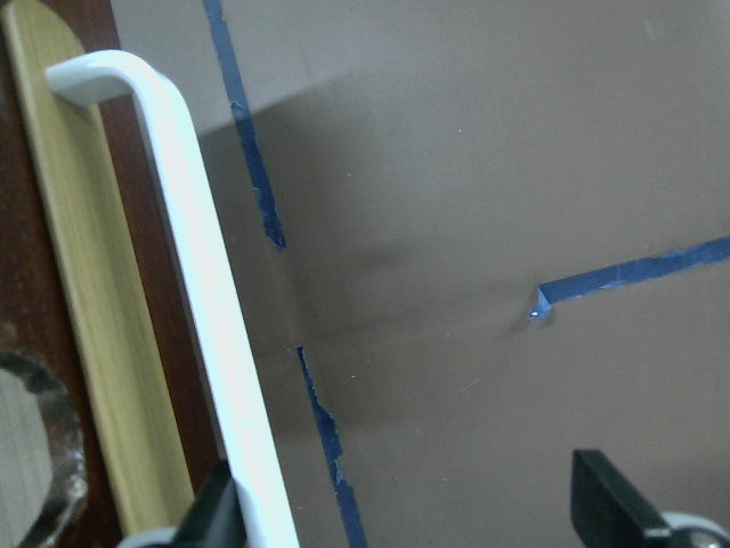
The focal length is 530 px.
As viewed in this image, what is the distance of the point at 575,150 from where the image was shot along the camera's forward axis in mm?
245

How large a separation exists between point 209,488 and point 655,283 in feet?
0.673

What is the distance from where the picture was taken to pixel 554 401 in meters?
0.249

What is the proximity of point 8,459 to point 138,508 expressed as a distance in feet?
0.133

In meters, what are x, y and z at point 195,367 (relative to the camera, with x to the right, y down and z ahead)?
(-0.058, 0.032, 0.181)

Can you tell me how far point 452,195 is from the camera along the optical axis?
260 mm

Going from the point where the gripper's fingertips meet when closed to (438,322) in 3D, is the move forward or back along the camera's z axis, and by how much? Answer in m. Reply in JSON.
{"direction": "forward", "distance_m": 0.102}

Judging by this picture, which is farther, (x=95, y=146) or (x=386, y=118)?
(x=386, y=118)

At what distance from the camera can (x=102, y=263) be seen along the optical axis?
15.1 cm

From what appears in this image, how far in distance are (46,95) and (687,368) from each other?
265 millimetres

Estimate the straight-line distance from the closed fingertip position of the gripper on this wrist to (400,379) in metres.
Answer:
0.108

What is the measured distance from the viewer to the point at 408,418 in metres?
0.267

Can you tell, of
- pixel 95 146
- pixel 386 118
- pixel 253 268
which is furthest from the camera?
pixel 253 268

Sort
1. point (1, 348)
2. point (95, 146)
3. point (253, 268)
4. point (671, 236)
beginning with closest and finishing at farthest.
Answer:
point (1, 348), point (95, 146), point (671, 236), point (253, 268)

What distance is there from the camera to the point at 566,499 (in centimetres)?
24.8

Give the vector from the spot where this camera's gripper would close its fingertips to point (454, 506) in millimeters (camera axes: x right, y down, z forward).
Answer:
(31, 57, 101)

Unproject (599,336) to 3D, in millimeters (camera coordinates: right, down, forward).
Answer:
(106, 28, 243)

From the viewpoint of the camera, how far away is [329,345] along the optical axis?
27.7 centimetres

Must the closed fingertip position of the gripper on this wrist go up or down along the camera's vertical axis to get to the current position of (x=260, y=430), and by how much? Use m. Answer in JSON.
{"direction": "up", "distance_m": 0.019}

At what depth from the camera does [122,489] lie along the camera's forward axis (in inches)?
5.30

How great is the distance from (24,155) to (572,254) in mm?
215

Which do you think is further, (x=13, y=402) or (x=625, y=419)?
(x=625, y=419)

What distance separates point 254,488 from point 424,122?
193 mm

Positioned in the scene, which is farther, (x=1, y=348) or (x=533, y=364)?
(x=533, y=364)

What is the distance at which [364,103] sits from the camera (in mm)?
270

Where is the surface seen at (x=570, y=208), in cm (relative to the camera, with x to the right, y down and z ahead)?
(9.4, -3.0, 24.6)

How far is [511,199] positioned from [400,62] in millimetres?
88
